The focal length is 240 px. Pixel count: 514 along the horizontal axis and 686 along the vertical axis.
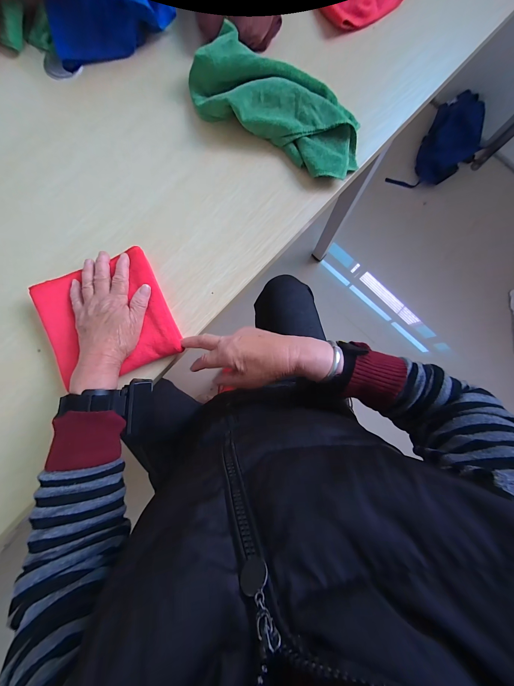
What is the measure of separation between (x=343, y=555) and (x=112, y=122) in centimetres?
62.8

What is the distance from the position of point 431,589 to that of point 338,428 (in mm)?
114

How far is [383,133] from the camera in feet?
1.35

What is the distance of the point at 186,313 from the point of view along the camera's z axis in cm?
36.8

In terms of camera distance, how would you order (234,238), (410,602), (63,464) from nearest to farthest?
(410,602) → (63,464) → (234,238)

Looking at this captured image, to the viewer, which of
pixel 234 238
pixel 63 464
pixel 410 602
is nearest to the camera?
pixel 410 602

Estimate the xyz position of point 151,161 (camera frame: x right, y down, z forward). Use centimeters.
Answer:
(-17.3, -29.8, 40.2)

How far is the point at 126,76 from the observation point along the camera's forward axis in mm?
431

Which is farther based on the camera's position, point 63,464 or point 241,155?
point 241,155

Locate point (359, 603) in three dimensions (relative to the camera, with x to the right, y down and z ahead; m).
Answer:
(0.047, 0.119, 0.112)

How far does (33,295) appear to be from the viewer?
345 mm

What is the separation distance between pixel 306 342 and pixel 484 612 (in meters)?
0.23

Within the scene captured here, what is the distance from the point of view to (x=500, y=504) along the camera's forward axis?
0.12 metres

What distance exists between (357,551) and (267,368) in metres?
0.18

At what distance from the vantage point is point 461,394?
10.25 inches

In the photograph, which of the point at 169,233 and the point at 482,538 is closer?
the point at 482,538

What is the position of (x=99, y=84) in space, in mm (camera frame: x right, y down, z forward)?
(-275, -451, 427)

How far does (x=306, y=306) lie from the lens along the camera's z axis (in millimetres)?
532

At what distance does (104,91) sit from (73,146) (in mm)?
116

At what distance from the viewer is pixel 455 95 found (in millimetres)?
1334

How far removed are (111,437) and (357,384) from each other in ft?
0.99

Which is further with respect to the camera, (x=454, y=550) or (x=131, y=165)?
(x=131, y=165)

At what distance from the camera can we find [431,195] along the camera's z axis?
135.9 centimetres
